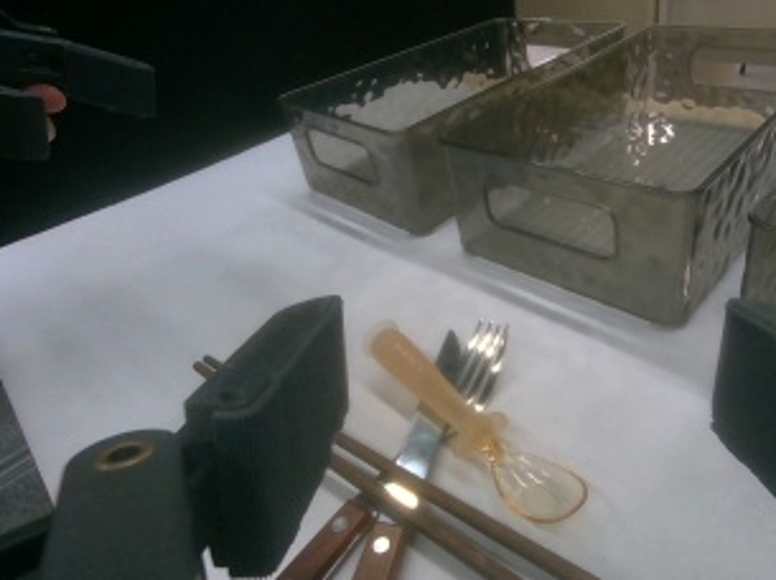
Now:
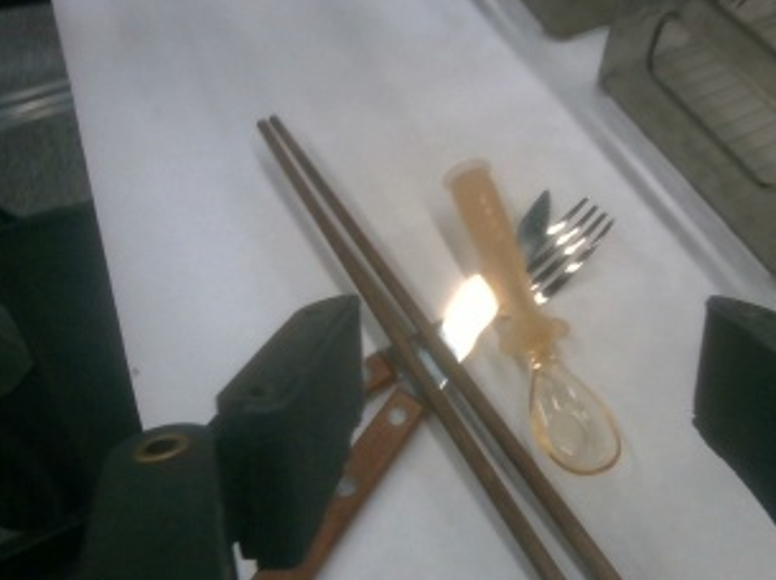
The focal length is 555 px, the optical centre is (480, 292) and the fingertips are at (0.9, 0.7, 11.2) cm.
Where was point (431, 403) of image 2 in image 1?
[410, 522]
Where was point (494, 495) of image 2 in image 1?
[493, 575]
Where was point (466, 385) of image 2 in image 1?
[437, 495]
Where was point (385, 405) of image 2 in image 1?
[368, 541]
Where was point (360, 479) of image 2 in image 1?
out of view
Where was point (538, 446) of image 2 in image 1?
[516, 518]
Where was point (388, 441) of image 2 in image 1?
[379, 571]
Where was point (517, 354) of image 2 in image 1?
[472, 456]
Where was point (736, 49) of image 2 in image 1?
[540, 178]
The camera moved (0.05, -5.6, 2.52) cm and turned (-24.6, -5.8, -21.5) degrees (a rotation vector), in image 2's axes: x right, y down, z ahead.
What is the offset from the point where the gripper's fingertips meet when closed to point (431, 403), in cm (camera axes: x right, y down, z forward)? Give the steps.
Same point in image 1: (410, 522)
Lens distortion: small
With the camera's turn undone = (410, 522) rotated by (24.6, 5.8, 21.5) degrees = (438, 248)
Parallax in y = 248 - 403 = -155 px
Pixels from centre = 248 - 292 = -44 px
Depth = (focal length * move down - pixels from centre * move ahead) / parallax = (555 * (-5.6) - (-44) * 2.52) / (-155) = (-3108 - (-110.88)) / (-155) = -2997.12 / (-155) = 19.3 cm
Right of the camera = (x - centre x) * depth / focal length = (431 - 480) * 19.3 / 555 = -1.7 cm
Down from the camera = (y - centre y) * depth / focal length = (403 - 292) * 19.3 / 555 = 3.9 cm
Offset = (right, down, depth) - fingertips = (-1.7, 3.9, 19.3) - (0.9, 0.7, 11.2) = (-2.6, 3.2, 8.1) cm
Would the fingertips close on that exact spot? no
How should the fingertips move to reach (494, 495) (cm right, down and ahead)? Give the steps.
Same point in image 1: (493, 575)
Lens distortion: small
With the camera's turn undone = (493, 575) rotated by (24.6, 5.8, 21.5) degrees = (493, 317)
Parallax in y = 317 - 495 = -178 px
Pixels from centre = 317 - 292 = 25 px
Depth = (focal length * move down - pixels from centre * move ahead) / parallax = (555 * (-5.6) - 25 * 2.52) / (-178) = (-3108 - 63) / (-178) = -3171 / (-178) = 17.8 cm
Right of the camera = (x - centre x) * depth / focal length = (494 - 480) * 17.8 / 555 = 0.4 cm
Down from the camera = (y - centre y) * depth / focal length = (495 - 292) * 17.8 / 555 = 6.5 cm
Offset = (right, down, depth) - fingertips = (0.4, 6.5, 17.8) - (0.9, 0.7, 11.2) = (-0.5, 5.8, 6.6) cm
Would the fingertips close on that exact spot? no
